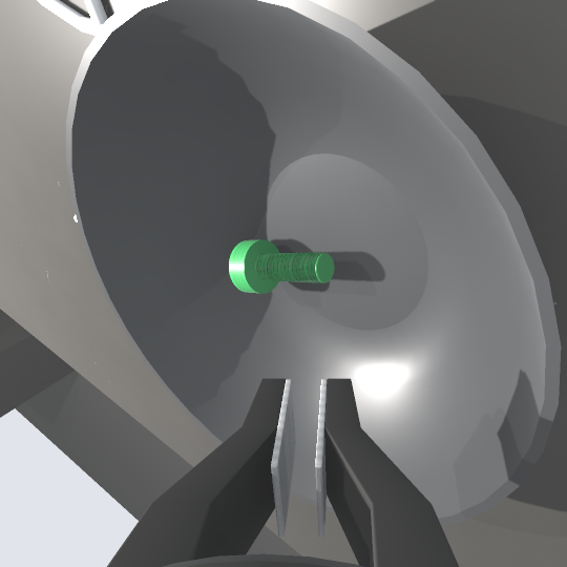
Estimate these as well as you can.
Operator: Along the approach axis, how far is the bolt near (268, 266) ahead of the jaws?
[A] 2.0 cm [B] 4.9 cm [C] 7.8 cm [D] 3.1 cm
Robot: [C] 7.8 cm
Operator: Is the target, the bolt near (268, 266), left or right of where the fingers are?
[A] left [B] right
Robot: [A] left
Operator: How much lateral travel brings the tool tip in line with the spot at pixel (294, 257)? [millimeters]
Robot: left: 10 mm
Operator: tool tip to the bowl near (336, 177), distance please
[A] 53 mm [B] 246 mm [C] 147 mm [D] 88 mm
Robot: [D] 88 mm
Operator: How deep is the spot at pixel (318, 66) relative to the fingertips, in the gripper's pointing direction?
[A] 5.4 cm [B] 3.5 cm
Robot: [A] 5.4 cm
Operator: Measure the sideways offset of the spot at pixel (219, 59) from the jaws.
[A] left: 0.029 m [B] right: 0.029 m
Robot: [A] left: 0.029 m
